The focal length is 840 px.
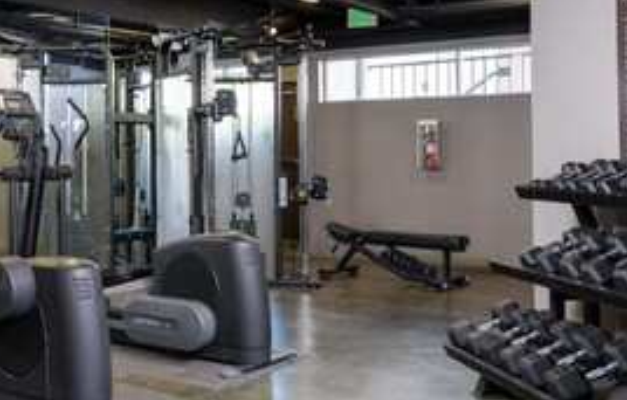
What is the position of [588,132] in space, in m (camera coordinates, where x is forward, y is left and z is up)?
(5.04, -1.50, 0.39)

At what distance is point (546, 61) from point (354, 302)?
2871mm

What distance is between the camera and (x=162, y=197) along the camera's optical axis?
318 inches

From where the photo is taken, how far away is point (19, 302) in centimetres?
368

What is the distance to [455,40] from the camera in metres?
9.54

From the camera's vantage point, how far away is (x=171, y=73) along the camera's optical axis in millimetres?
7788

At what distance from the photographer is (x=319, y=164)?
10288 mm

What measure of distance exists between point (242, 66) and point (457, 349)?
5094 millimetres

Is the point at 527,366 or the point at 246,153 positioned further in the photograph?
the point at 246,153

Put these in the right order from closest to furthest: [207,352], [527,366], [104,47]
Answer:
[527,366]
[207,352]
[104,47]

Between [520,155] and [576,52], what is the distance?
13.4 ft

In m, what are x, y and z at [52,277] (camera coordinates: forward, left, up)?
(3.70, 1.18, -0.35)

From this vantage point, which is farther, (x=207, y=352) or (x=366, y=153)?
(x=366, y=153)

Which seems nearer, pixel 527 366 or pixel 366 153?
pixel 527 366

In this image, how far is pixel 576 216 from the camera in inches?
193

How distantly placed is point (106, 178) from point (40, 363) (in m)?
3.98

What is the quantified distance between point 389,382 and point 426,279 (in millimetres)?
3361

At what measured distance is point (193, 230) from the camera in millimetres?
7248

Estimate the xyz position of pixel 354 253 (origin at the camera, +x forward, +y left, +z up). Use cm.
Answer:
(938, -40, -57)

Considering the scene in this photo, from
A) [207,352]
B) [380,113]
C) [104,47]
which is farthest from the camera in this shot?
[380,113]

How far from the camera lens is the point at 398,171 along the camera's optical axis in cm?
984

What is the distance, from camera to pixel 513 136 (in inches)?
360

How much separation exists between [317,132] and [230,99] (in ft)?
9.23
